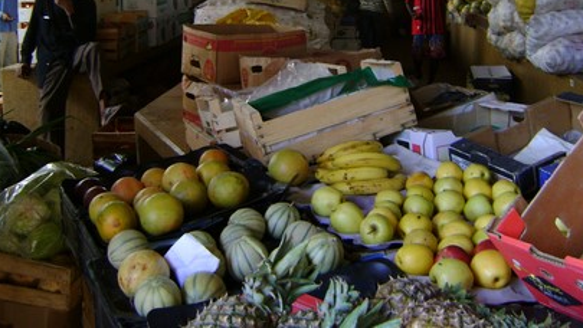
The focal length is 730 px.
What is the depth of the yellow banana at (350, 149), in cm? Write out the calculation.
Edges: (318, 157), (382, 145)
Physical size ≈ 26.7 cm
Size in pixels = √((382 - 318)² + (157 - 145)²) = 65 px
Distance = focal length × physical size / size in pixels = 730 × 26.7 / 65 = 299.9 cm
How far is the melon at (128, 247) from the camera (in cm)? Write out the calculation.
Edges: (109, 263), (145, 236)
Physical size ≈ 13.4 cm
Size in pixels = √((145 - 109)² + (263 - 236)²) = 45 px
Distance = focal length × physical size / size in pixels = 730 × 13.4 / 45 = 217.4 cm
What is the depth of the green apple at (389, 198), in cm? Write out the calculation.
Edges: (374, 197), (404, 199)
Physical size ≈ 10.0 cm
Size in pixels = √((404 - 374)² + (199 - 197)²) = 30 px
Distance = focal length × physical size / size in pixels = 730 × 10.0 / 30 = 243.3 cm
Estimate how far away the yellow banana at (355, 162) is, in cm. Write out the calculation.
Edges: (321, 163), (401, 166)
Physical size ≈ 30.8 cm
Size in pixels = √((401 - 321)² + (166 - 163)²) = 80 px
Distance = focal length × physical size / size in pixels = 730 × 30.8 / 80 = 281.1 cm
